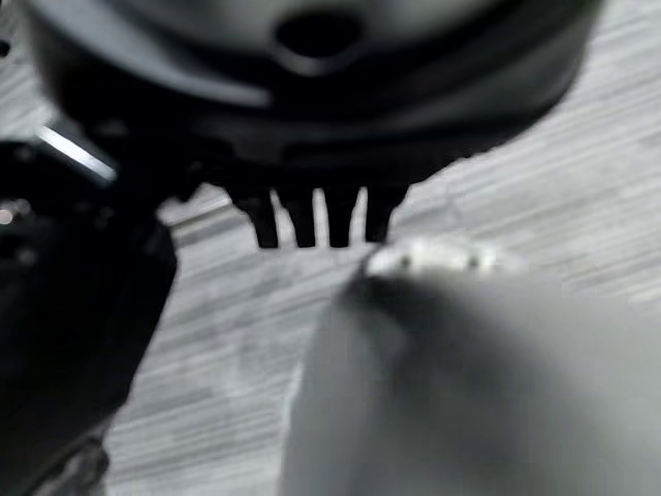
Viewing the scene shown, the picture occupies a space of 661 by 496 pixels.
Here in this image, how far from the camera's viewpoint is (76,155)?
65 mm

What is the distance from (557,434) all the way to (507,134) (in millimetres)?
117

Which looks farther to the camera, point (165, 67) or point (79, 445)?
point (79, 445)

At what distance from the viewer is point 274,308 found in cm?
66.5

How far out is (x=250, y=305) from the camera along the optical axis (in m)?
0.677

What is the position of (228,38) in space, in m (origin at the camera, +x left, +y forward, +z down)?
(0.015, 0.047, -0.034)

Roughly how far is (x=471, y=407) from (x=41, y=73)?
171 mm

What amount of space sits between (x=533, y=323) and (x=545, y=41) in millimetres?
147

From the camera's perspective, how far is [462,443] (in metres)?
0.129

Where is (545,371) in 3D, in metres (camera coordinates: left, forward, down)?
(-0.095, 0.137, 0.050)

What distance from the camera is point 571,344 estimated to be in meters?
0.146

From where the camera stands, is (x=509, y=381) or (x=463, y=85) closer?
(x=463, y=85)

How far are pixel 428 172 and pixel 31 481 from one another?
12.4 cm

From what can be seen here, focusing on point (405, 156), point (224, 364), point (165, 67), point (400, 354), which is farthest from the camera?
point (224, 364)

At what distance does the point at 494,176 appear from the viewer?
1.992 feet

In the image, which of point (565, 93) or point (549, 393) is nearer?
point (565, 93)

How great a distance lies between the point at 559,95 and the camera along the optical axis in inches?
2.47

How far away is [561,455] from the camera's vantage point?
111 mm

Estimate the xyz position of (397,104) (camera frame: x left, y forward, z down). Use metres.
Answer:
(-0.013, 0.058, -0.029)

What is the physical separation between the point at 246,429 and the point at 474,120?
748 millimetres

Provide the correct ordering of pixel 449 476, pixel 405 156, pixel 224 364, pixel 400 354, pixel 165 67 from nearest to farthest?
pixel 165 67 < pixel 405 156 < pixel 449 476 < pixel 400 354 < pixel 224 364

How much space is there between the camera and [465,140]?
0.215 feet
